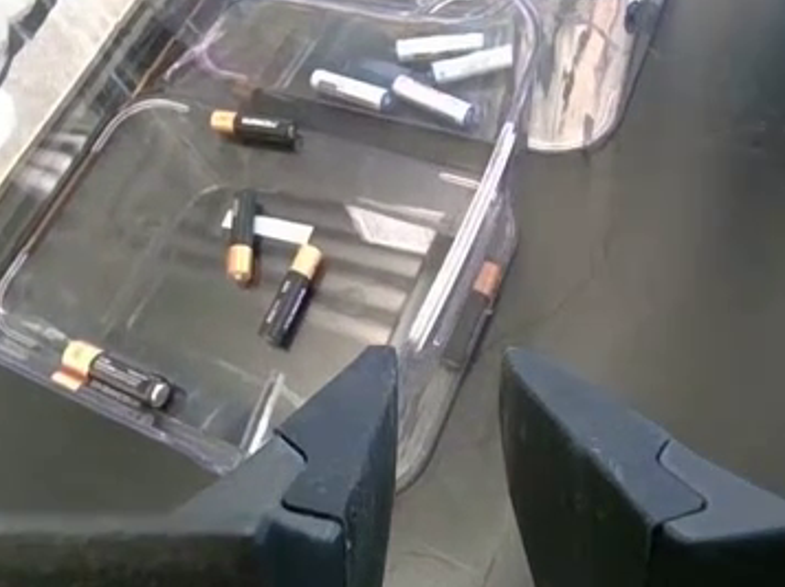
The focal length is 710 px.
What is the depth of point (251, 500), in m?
0.061
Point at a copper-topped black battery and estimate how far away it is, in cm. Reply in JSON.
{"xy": [242, 201], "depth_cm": 33.2}
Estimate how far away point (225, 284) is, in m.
0.323
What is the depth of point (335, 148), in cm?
34.3
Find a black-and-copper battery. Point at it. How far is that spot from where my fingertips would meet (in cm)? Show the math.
Where the fingertips would meet: at (450, 383), depth: about 11.0 cm
Black-and-copper battery: at (297, 284), depth: about 30.3 cm
Forward = object depth - fingertip depth = 30.3 - 11.0 = 19.3 cm
Right of the fingertips: about -4.7 cm
Down from the fingertips: about -0.8 cm
Total distance = sqrt(forward^2 + right^2 + down^2) = sqrt(19.3^2 + (-4.7)^2 + (-0.8)^2) = 19.9 cm
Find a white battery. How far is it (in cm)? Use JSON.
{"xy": [489, 62], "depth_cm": 33.9}
